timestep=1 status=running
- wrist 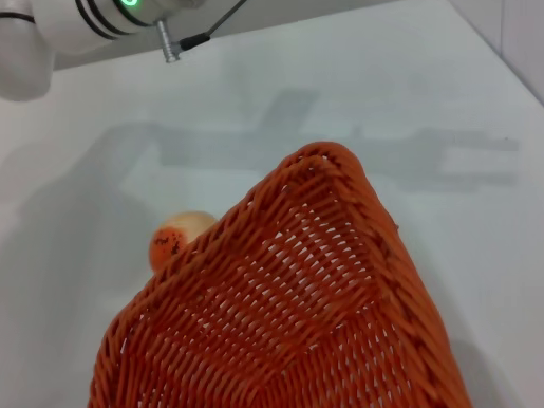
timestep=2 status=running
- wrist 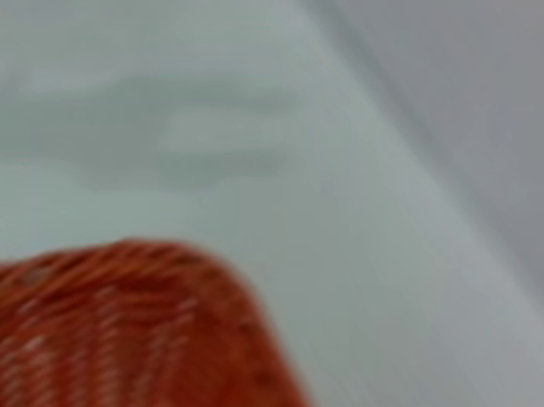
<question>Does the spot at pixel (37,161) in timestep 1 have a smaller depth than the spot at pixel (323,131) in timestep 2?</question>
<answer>No.</answer>
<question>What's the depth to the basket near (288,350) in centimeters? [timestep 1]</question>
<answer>42.2</answer>
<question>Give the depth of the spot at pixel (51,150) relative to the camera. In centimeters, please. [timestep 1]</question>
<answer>69.5</answer>
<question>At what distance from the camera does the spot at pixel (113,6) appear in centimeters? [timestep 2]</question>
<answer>63.1</answer>
